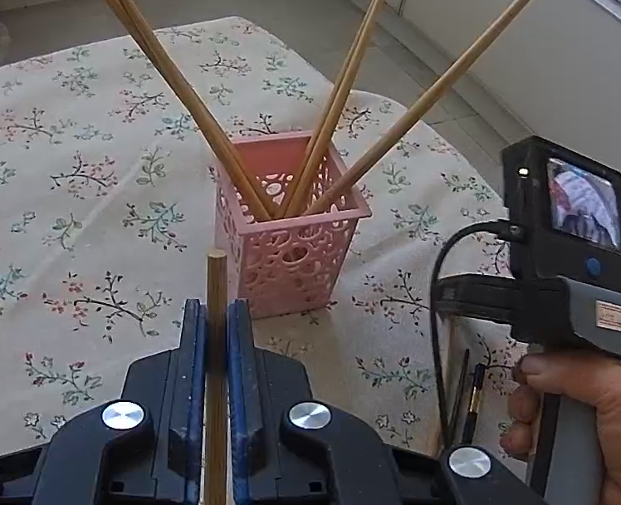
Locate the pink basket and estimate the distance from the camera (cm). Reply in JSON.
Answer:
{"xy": [291, 251], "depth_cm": 30.0}

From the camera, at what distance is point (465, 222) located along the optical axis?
1.497 ft

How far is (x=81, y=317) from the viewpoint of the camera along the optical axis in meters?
0.322

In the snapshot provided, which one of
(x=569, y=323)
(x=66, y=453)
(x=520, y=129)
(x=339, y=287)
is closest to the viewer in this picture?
(x=66, y=453)

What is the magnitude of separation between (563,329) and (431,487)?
150 mm

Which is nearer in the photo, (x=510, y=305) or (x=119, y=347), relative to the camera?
(x=510, y=305)

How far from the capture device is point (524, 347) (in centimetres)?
38.2

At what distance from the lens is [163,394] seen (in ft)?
0.288

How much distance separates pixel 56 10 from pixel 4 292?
1.042 m

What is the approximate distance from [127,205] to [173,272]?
72mm

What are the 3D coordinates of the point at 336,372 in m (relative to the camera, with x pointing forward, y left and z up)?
(0.340, -0.019, -0.081)

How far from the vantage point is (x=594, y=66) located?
2.441 ft

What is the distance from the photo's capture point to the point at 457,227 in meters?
0.449

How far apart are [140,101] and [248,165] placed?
207 mm

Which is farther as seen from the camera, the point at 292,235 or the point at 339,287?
the point at 339,287

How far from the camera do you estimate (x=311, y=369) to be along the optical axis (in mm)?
338

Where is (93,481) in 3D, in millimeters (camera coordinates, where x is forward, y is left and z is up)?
(62, 28, -33)

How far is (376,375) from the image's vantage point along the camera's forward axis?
1.132 ft
